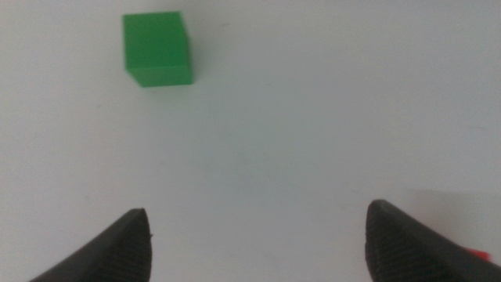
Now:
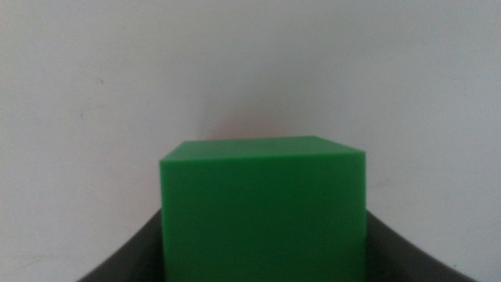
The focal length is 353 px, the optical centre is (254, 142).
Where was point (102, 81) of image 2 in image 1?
[359, 192]
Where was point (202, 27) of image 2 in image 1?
[415, 170]
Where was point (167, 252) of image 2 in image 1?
on the gripper
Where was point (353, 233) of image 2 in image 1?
on the gripper
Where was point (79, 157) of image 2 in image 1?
[342, 232]
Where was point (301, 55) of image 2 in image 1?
[470, 193]
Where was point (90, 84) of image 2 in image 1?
[353, 192]
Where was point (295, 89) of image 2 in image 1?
[465, 212]
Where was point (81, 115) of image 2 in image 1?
[346, 209]
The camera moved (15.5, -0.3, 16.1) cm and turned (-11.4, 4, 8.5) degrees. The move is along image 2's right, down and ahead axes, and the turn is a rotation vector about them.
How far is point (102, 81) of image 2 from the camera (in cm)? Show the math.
Same point in image 1: (359, 192)
Lens distortion: small
Without the rotation = (359, 192) rotated by (11.4, -4, -8.5) degrees = (333, 107)
Disparity in x = 333 - 102 = 231 px
Pixels from centre = 333 - 254 = 79 px
Depth = (focal length * move right - pixels from centre * move ahead) / disparity = (353 * 15.5 - 79 * 16.1) / 231 = (5471.5 - 1271.9) / 231 = 4199.6 / 231 = 18.2 cm
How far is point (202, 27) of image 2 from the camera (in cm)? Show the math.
Same point in image 1: (415, 170)
Lens distortion: small
Without the rotation = (415, 170) rotated by (11.4, -4, -8.5) degrees = (385, 78)
Disparity in x = 385 - 202 = 183 px
Pixels from centre = 385 - 254 = 131 px
Depth = (focal length * move right - pixels from centre * move ahead) / disparity = (353 * 15.5 - 131 * 16.1) / 183 = (5471.5 - 2109.1) / 183 = 3362.4 / 183 = 18.4 cm
